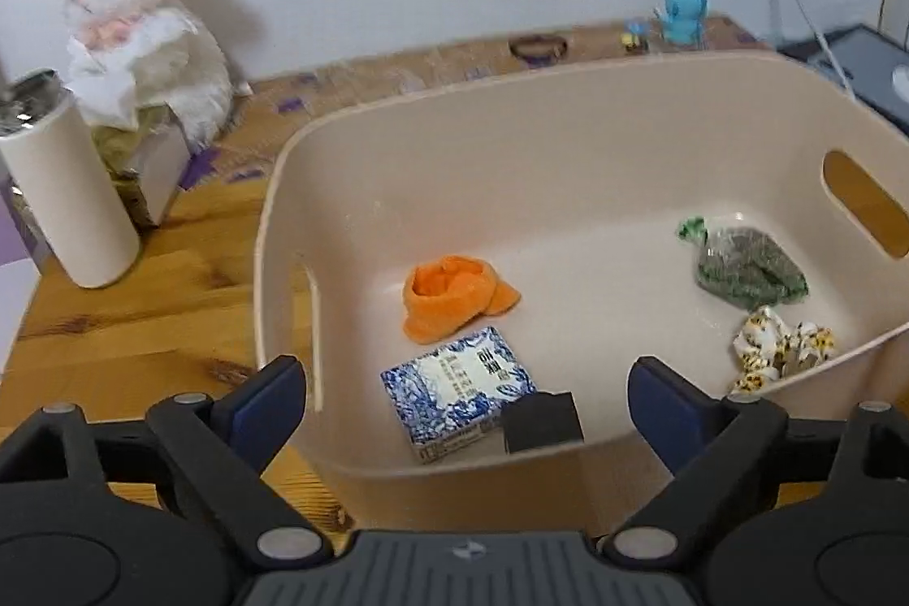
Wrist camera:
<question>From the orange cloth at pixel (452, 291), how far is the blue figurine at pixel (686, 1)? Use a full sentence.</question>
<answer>Measured point to point, the orange cloth at pixel (452, 291) and the blue figurine at pixel (686, 1) are 44.3cm apart.</answer>
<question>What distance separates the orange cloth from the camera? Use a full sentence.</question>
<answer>Along the camera's viewing axis, the orange cloth is 32.2cm out.</answer>
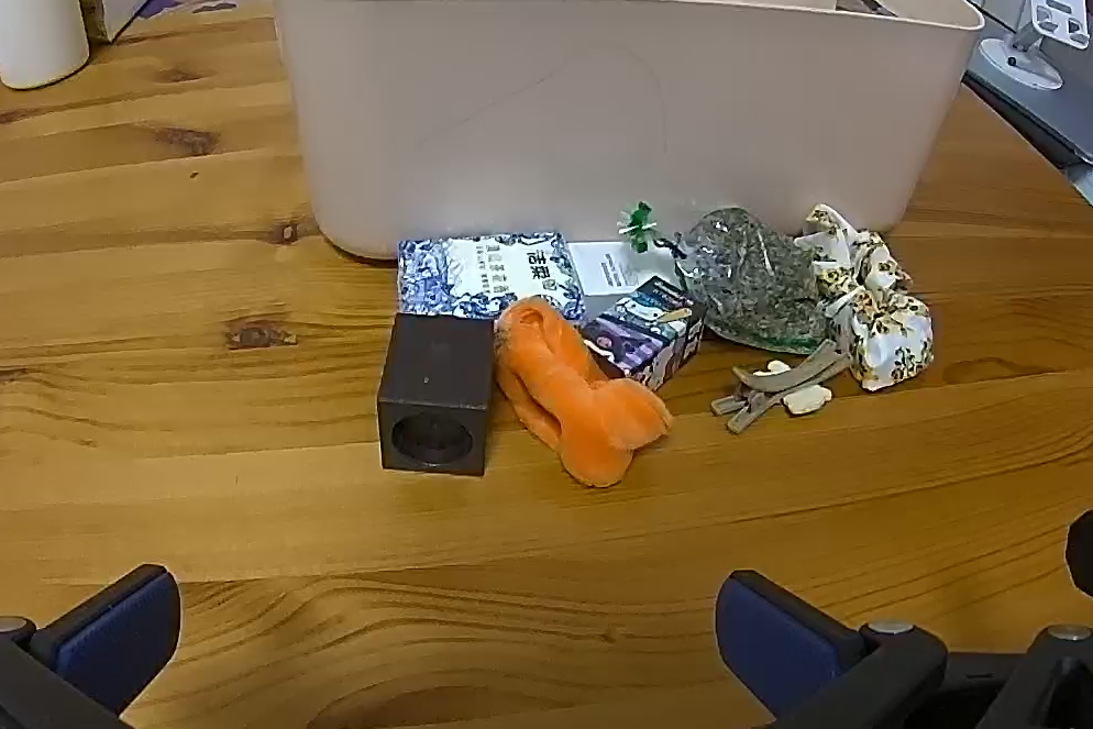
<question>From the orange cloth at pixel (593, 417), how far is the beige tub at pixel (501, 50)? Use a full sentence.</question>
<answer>Measured point to point, the orange cloth at pixel (593, 417) and the beige tub at pixel (501, 50) are 12.0cm apart.</answer>
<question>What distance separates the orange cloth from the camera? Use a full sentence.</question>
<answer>Along the camera's viewing axis, the orange cloth is 24.2cm out.</answer>
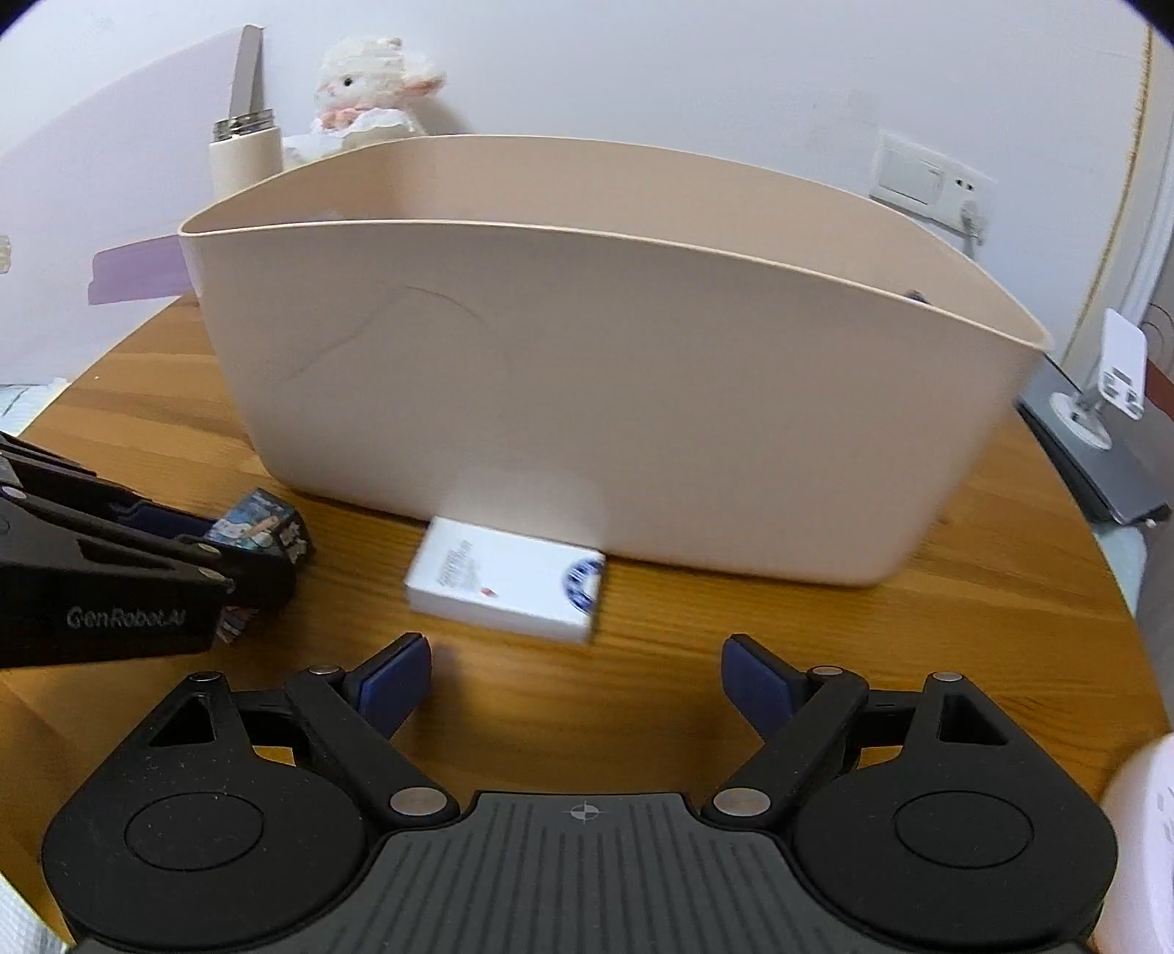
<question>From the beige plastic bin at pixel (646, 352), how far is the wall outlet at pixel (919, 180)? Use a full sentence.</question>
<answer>Measured point to point, the beige plastic bin at pixel (646, 352) and the wall outlet at pixel (919, 180) are 62.7cm apart.</answer>
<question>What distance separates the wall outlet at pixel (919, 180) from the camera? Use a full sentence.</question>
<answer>Along the camera's viewing axis, the wall outlet at pixel (919, 180) is 47.2cm out.</answer>
